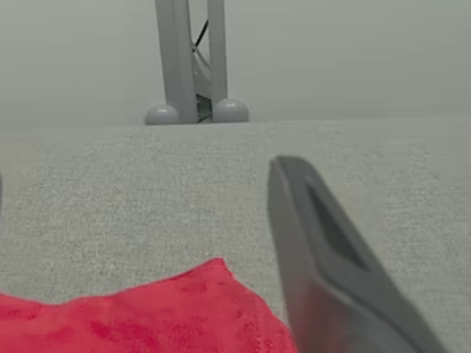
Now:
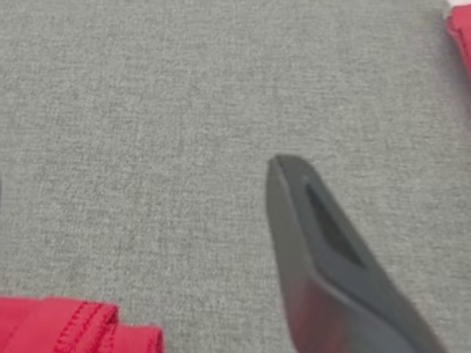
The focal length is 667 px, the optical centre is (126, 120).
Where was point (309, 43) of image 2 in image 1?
[422, 267]
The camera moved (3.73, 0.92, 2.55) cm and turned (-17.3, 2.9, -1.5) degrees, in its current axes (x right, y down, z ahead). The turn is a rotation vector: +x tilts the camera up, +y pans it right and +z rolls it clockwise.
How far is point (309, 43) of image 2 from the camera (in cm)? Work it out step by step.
Same point in image 1: (422, 267)
Lens distortion: small
Corrected for the turn = (422, 267) rotated by (17.3, -2.9, 1.5) degrees = (375, 69)
Shift in x = 375 - 309 = 66 px
Pixels from centre = 375 - 126 = 249 px
Depth = (focal length · move right - pixels from centre · move ahead) / shift = (667 · 3.73 - 249 · 2.55) / 66 = (2487.91 - 634.95) / 66 = 1852.96 / 66 = 28.1 cm
